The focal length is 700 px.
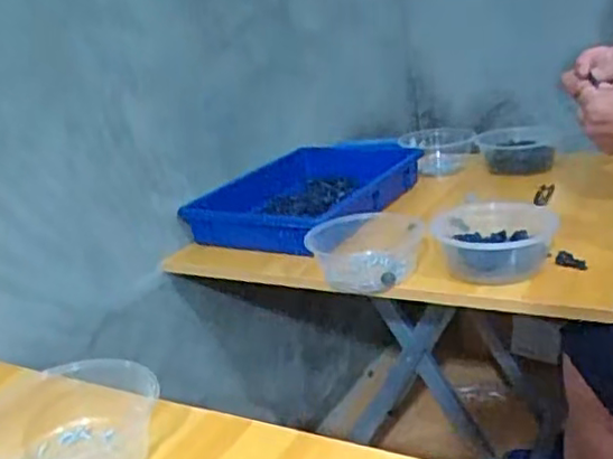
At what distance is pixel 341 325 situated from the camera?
4.227 ft

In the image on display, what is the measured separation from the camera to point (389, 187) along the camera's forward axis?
1028 mm

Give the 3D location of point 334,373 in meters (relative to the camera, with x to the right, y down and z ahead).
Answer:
(0.050, 0.258, 1.260)

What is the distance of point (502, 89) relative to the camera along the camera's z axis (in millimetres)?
1407

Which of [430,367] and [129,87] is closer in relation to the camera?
[129,87]

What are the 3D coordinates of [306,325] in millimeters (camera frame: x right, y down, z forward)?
(0, 167, 1225)

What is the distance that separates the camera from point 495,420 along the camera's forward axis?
112.4cm

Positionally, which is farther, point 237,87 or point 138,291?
point 237,87

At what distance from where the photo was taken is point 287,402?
1182 millimetres

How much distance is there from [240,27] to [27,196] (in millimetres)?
478

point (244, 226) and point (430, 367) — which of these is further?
point (430, 367)

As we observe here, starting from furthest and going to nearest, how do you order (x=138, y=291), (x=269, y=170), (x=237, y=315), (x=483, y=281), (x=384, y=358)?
(x=384, y=358) → (x=237, y=315) → (x=269, y=170) → (x=138, y=291) → (x=483, y=281)

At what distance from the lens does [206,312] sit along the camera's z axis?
1006 mm

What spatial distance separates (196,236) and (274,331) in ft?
0.944

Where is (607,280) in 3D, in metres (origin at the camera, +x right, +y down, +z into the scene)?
(0.309, 0.052, 0.719)

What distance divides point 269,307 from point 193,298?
0.722 ft

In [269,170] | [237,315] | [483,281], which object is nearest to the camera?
[483,281]

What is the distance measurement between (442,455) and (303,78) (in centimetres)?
68.6

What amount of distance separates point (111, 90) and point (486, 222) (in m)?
0.464

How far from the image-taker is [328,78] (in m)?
1.204

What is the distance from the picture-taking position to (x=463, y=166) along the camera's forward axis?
3.414 ft

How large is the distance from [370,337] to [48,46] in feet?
2.664

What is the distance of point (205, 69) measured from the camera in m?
1.157
